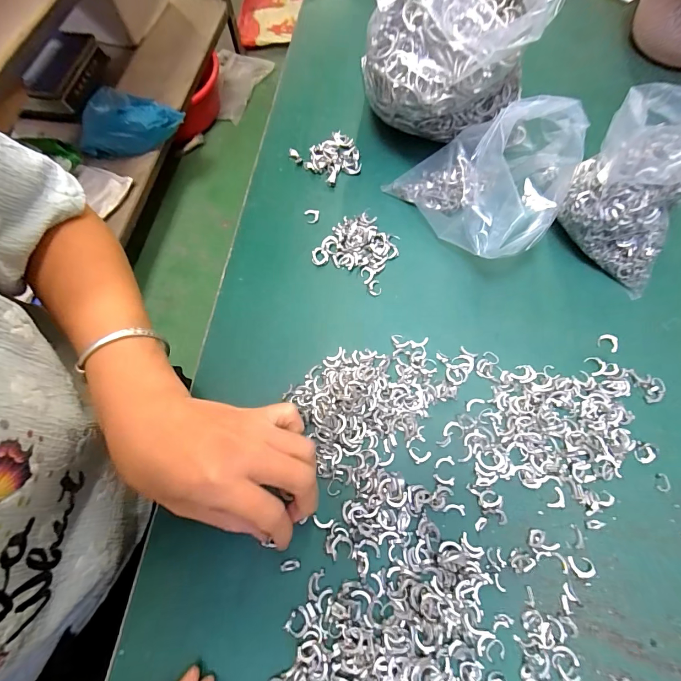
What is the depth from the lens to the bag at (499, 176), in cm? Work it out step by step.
Edge pixels: (433, 232), (589, 122)
Real span parallel to the image plane ≈ 15.0 cm
Apparent span = sqrt((589 - 433)^2 + (232 - 122)^2) = 191 px
Focal length ≈ 360 px
Distance from the camera = focal length * real span / apparent span = 360 * 15.0 / 191 = 28.3 cm
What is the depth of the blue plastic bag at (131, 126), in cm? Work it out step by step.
Edge pixels: (81, 121), (183, 121)
Real span parallel to the image plane ≈ 29.5 cm
Apparent span = 183 - 81 = 102 px
Distance from the camera = focal length * real span / apparent span = 360 * 29.5 / 102 = 104.1 cm
